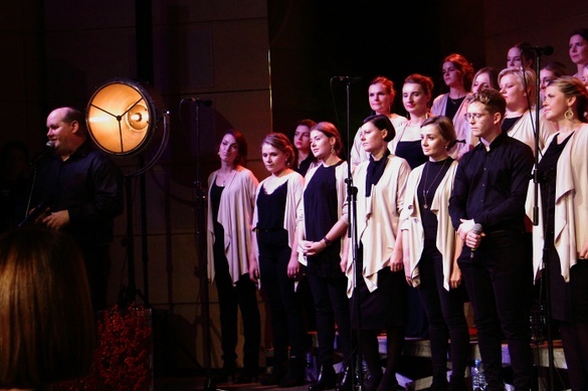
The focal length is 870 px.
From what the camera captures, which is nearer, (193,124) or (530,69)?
(530,69)

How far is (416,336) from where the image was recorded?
5.76 metres

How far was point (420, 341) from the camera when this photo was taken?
5779mm

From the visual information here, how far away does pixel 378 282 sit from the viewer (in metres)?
5.62

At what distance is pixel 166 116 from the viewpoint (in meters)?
6.36

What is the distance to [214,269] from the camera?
672 cm

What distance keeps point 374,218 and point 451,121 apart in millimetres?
812

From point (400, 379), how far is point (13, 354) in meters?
4.68

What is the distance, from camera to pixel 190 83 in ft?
23.7

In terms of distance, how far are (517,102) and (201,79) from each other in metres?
2.88

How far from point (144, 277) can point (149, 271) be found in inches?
21.9

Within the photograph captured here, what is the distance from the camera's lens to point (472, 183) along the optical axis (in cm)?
490

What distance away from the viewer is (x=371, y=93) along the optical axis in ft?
20.1

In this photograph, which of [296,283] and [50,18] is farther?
[50,18]

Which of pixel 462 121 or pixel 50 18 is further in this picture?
pixel 50 18

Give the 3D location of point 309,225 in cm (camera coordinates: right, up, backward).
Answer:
(10, -21, -603)

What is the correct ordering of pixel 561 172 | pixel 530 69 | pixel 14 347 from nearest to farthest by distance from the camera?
1. pixel 14 347
2. pixel 561 172
3. pixel 530 69

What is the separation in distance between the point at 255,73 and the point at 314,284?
6.64ft

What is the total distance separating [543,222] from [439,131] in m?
0.98

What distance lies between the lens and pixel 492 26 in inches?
315

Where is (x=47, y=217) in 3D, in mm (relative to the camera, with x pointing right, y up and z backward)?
(-1426, -128, -5048)

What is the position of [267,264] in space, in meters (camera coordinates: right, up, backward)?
(-0.19, -0.51, -6.43)

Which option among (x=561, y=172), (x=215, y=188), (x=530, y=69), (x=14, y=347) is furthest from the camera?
(x=215, y=188)
